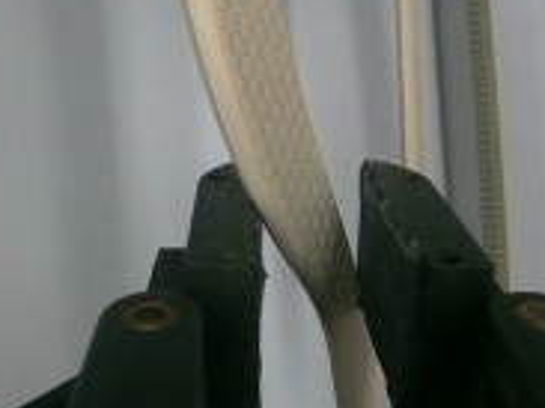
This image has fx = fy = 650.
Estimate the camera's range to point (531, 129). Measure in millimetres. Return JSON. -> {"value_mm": 181}
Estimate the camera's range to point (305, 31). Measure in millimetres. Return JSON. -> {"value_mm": 182}
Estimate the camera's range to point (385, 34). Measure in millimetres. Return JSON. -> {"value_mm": 182}
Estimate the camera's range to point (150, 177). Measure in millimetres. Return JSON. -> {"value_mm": 181}
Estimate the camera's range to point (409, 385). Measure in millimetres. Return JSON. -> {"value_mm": 80}
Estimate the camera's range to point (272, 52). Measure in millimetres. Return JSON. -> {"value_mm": 76}
